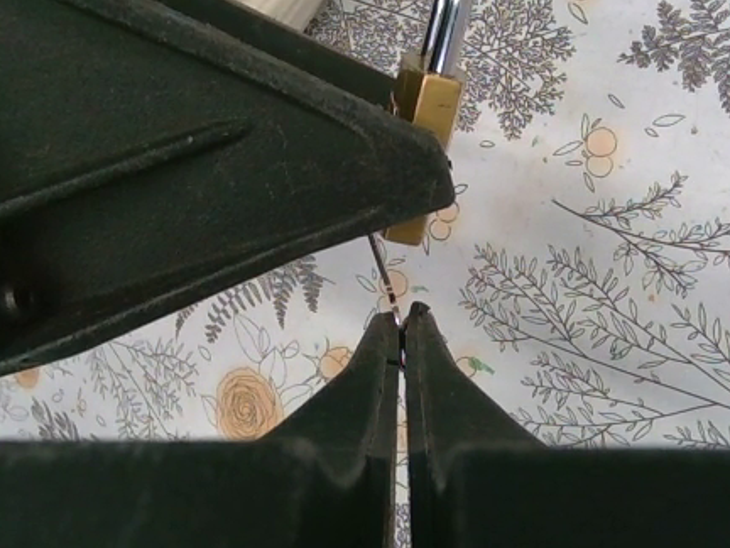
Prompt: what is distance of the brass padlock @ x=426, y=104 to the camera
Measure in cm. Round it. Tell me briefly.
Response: The z-distance from the camera to the brass padlock @ x=426, y=104 is 11cm.

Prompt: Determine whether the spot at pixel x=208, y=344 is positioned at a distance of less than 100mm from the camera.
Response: no

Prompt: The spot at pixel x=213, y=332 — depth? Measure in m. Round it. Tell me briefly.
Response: The camera sees the spot at pixel x=213, y=332 at a depth of 0.32m.

